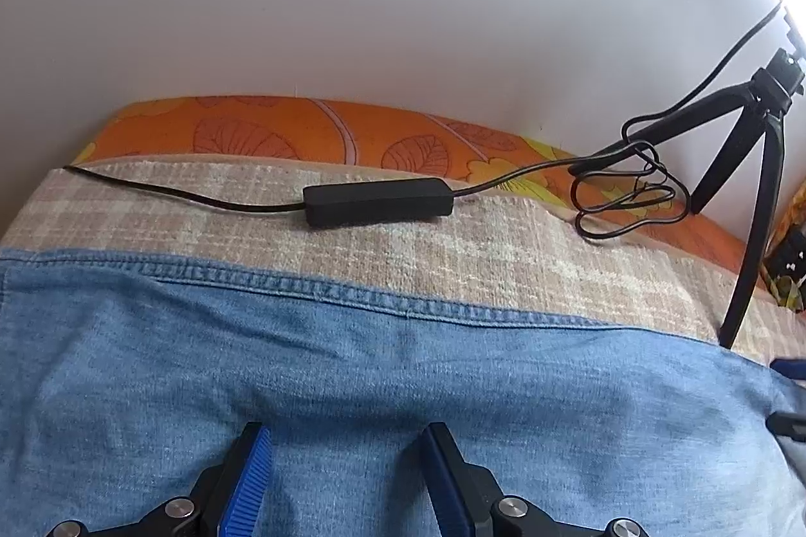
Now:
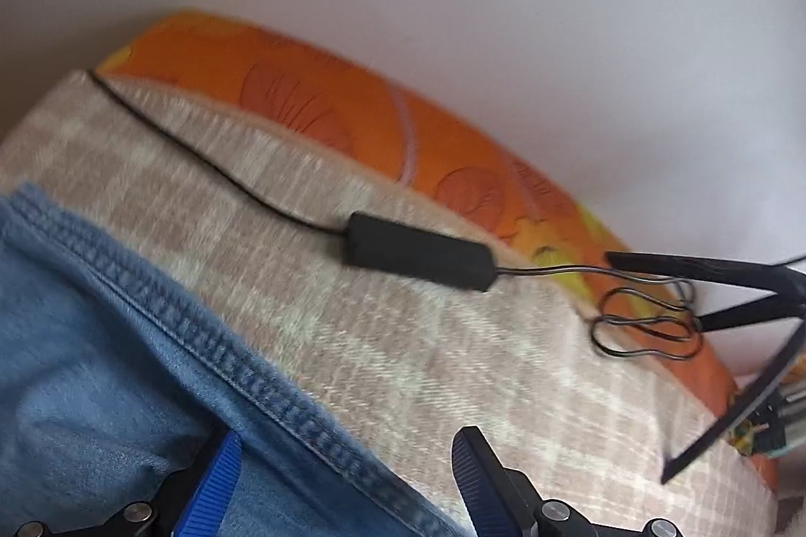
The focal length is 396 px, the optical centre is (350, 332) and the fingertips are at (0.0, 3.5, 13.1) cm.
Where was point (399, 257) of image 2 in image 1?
[353, 202]
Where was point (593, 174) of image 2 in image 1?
[522, 103]
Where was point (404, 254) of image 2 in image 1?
[358, 199]
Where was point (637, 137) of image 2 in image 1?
[536, 49]
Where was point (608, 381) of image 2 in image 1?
[615, 265]
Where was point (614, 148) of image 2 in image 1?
[524, 69]
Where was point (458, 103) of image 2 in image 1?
[382, 94]
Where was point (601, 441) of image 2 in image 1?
[634, 319]
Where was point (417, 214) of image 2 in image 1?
[367, 177]
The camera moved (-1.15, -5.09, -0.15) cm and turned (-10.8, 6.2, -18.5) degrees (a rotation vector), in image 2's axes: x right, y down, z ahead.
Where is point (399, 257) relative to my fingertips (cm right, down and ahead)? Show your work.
Same point in image 1: (353, 202)
Lens distortion: small
Without the rotation = (353, 202) rotated by (10.8, -6.2, 18.5) degrees = (366, 116)
Parallax in y = 116 - 257 = -141 px
Pixels from centre = 116 - 332 = -216 px
Depth = (focal length · move down - pixels from centre · move ahead) / parallax = (396 · (-5.09) - (-216) · (-0.15)) / (-141) = (-2015.64 - 32.4) / (-141) = -2048.04 / (-141) = 14.5 cm
Right of the camera = (x - centre x) · depth / focal length = (399 - 350) · 14.5 / 396 = 1.8 cm
Down from the camera = (y - centre y) · depth / focal length = (257 - 332) · 14.5 / 396 = -2.7 cm
From the fingertips = (right, down, depth) - fingertips = (1.8, -2.7, 14.5) - (0.0, 3.5, 13.1) = (1.8, -6.2, 1.4) cm
Between the fingers? no
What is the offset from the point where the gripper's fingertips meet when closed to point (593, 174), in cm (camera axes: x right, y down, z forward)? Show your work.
Same point in image 1: (522, 103)
Lens distortion: significant, but it mostly cancels in the depth
Without the rotation = (522, 103) rotated by (10.8, -6.2, 18.5) degrees = (570, 76)
Parallax in y = 76 - 174 = -98 px
Pixels from centre = 76 - 332 = -256 px
Depth = (focal length · move down - pixels from centre · move ahead) / parallax = (396 · (-5.09) - (-256) · (-0.15)) / (-98) = (-2015.64 - 38.4) / (-98) = -2054.04 / (-98) = 21.0 cm
Right of the camera ≈ 16.0 cm
Down from the camera ≈ -10.4 cm
From the fingertips = (right, down, depth) - fingertips = (16.0, -10.4, 21.0) - (0.0, 3.5, 13.1) = (16.0, -13.9, 7.9) cm
Between the fingers? no
